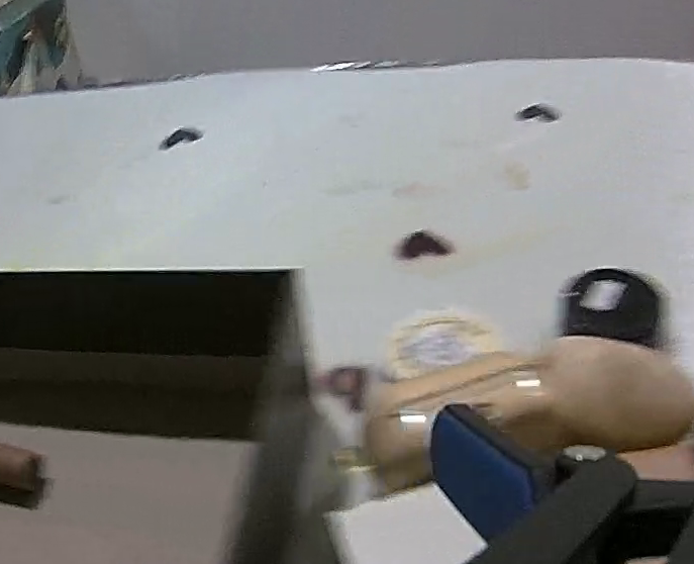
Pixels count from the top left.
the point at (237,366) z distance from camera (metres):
0.309
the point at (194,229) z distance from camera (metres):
0.430
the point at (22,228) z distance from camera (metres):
0.452
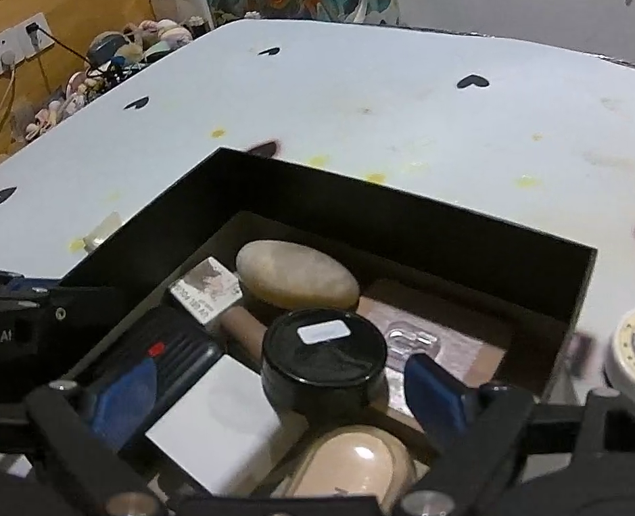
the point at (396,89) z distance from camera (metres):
0.422
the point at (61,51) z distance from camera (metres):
1.000
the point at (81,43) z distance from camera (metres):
1.032
